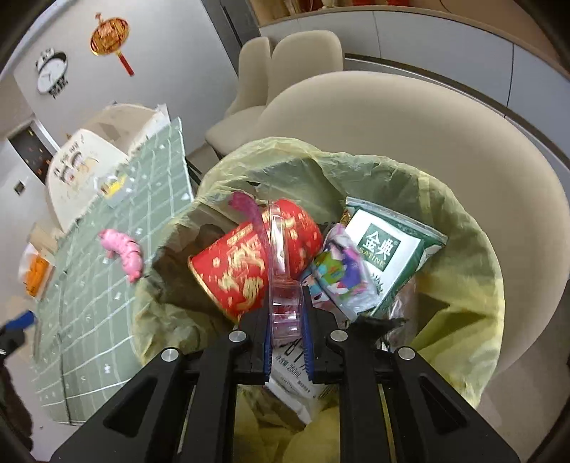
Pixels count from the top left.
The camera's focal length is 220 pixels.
**Question:** Give me the range from the camera to pixel <266, 253>. I need it in mm.
**Answer:** 122

**Question:** In this picture, how far from the camera is pixel <344, 365>? I need it in mm.
**Answer:** 63

**Question:** Give me the range from the camera to pixel <230, 109>. I need it in mm.
**Answer:** 1265

**Question:** How far is pixel <302, 261> from where the picture was taken? I need it in mm.
**Answer:** 137

**Question:** Camera-to-pixel <405, 79> range? I need it in mm.
**Answer:** 121

